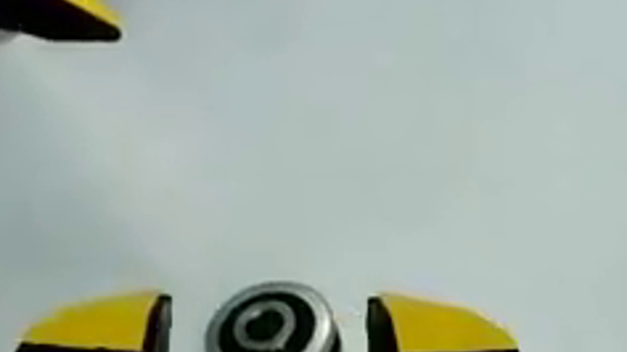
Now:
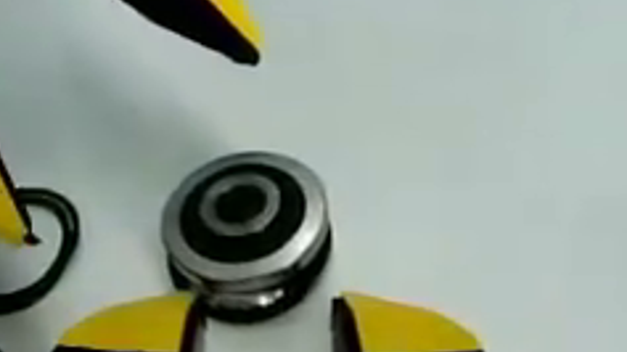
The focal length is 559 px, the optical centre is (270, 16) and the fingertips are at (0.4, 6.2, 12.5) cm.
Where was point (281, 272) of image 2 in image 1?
out of view
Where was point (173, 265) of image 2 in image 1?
out of view
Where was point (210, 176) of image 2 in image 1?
[238, 305]
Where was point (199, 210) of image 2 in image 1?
[233, 333]
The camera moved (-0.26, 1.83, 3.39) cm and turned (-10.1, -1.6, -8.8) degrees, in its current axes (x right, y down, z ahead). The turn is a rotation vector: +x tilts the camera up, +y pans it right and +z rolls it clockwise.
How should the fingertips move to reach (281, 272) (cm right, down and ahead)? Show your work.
In image 1: out of view, so can't triangulate
Depth by eye ~ 11.7 cm
Right of the camera ~ 0.3 cm
Down from the camera ~ 5.8 cm
From the fingertips = (right, down, depth) - fingertips = (0.3, 5.8, 11.7) - (0.4, 6.2, 12.5) = (-0.1, -0.4, -0.8) cm
Is that point where the fingertips would close? yes
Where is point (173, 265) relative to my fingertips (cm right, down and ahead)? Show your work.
In image 1: out of view, so can't triangulate
Depth by eye ~ 13.2 cm
Right of the camera ~ -2.5 cm
Down from the camera ~ 6.4 cm
From the fingertips = (right, down, depth) - fingertips = (-2.5, 6.4, 13.2) - (0.4, 6.2, 12.5) = (-2.9, 0.2, 0.7) cm
Is that point where the fingertips would close? maybe
